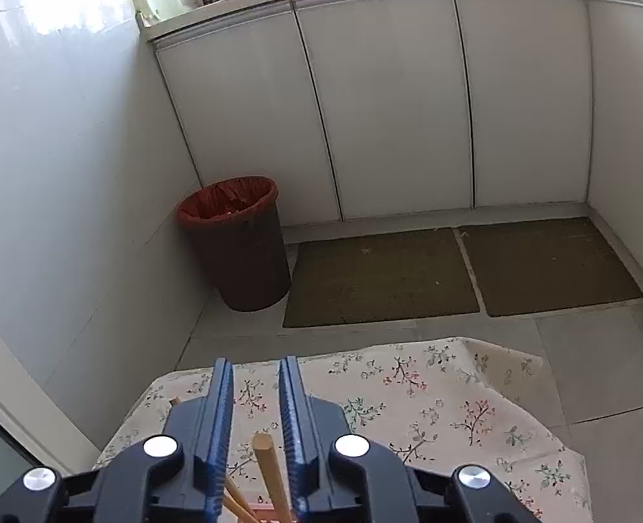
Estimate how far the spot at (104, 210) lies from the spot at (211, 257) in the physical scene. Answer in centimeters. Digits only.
31.3
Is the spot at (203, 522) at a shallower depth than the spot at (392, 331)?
Yes
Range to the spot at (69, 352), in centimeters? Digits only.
57.3
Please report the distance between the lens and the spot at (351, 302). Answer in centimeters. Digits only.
102.0
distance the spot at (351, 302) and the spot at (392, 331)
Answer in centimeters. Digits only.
14.9
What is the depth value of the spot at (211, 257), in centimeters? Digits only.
96.1
